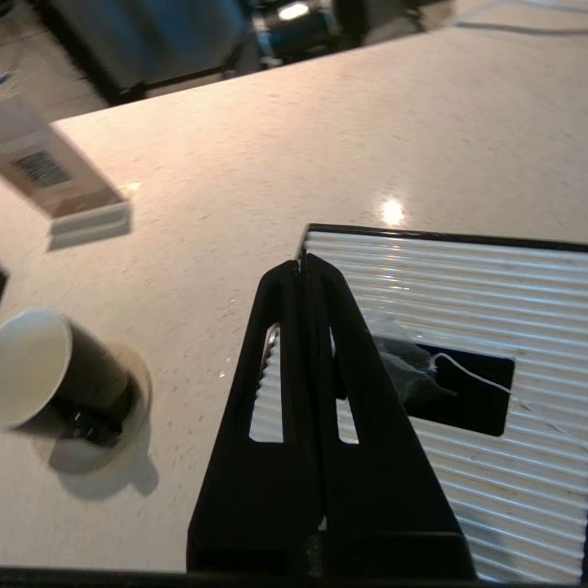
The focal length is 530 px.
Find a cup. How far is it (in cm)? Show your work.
Location: (50, 385)
Edges: (42, 435), (65, 316)
Size in the image = sqrt((65 - 42)^2 + (435 - 316)^2) = 121 px
Real size: about 8.5 cm
Depth = focal length * real size / size in the image = 530 * 8.5 / 121 = 37.2 cm
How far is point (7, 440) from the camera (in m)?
0.479
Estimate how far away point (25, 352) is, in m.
0.397
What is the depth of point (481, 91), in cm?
43.9
